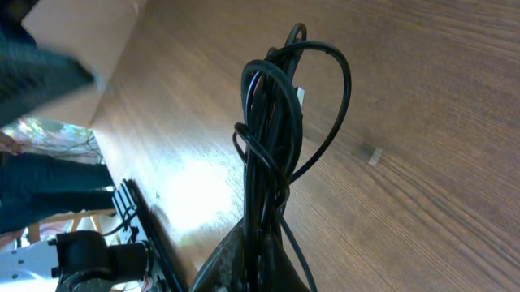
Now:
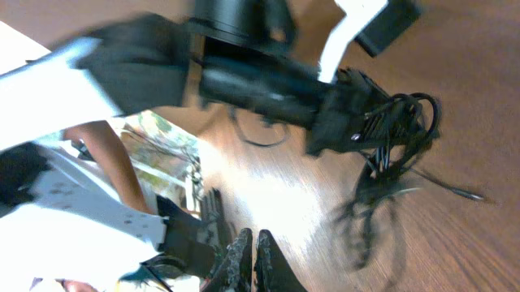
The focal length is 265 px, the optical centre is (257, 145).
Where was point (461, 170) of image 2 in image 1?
[360, 90]
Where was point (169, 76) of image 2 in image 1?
moved
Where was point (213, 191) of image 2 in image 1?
[125, 183]
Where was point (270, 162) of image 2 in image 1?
[178, 133]
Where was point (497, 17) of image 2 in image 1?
out of view
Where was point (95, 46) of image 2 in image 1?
moved
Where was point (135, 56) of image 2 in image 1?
moved
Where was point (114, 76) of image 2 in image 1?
moved
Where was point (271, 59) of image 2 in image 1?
moved
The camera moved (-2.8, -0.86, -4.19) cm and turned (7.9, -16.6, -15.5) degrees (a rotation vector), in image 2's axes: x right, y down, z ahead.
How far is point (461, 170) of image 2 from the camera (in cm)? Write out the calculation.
Match in image 1: (360, 90)
Lens distortion: small
Without the rotation = (360, 90) rotated by (-7.9, 16.6, 15.5) degrees = (468, 166)
Disparity in x = 468 - 461 = 7 px, too small to triangulate
Depth ~ 31.1 cm
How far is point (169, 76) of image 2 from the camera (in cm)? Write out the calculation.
Match in image 1: it moved, so can't triangulate
Depth ~ 19.3 cm
